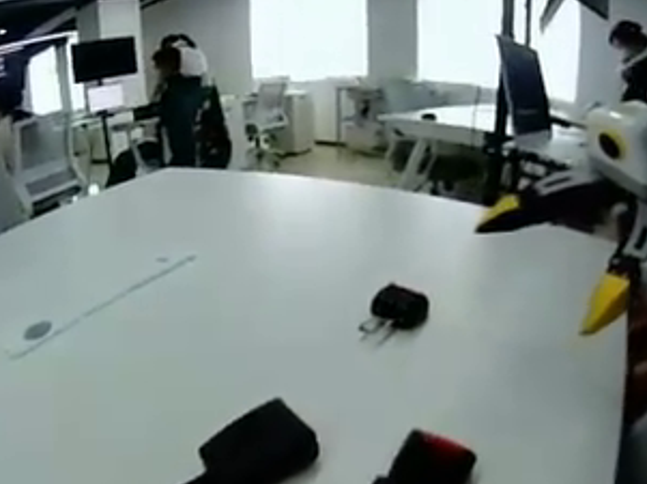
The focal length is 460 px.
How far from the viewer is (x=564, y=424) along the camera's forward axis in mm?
311

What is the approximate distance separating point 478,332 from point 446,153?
7.740ft

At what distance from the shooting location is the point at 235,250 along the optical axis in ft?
2.107

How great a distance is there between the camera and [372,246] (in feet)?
2.116

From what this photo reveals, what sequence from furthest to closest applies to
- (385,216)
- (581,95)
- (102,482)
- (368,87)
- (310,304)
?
(368,87), (581,95), (385,216), (310,304), (102,482)

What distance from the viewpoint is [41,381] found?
0.375m

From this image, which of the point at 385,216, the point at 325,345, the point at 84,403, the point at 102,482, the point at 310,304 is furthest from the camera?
the point at 385,216

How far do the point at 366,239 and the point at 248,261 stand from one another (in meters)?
0.177

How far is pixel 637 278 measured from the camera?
307 mm

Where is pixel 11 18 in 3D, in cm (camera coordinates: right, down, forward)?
(-439.4, -360.0, 494.7)

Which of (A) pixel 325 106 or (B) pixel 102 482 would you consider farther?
(A) pixel 325 106

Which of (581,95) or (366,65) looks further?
(366,65)

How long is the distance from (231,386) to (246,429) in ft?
0.289

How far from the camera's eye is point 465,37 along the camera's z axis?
4.141 meters

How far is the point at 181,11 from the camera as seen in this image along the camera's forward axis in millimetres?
5933

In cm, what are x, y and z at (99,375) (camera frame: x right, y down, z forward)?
(-21.6, 12.1, 38.5)

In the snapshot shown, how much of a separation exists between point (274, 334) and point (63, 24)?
7.332m

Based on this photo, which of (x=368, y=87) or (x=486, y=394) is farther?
(x=368, y=87)

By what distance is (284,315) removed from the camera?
1.562 feet

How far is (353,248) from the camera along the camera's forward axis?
25.02 inches

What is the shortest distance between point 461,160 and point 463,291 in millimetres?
2288

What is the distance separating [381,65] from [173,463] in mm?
4999

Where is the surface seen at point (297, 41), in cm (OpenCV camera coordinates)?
(-28.6, -248.2, 520.5)
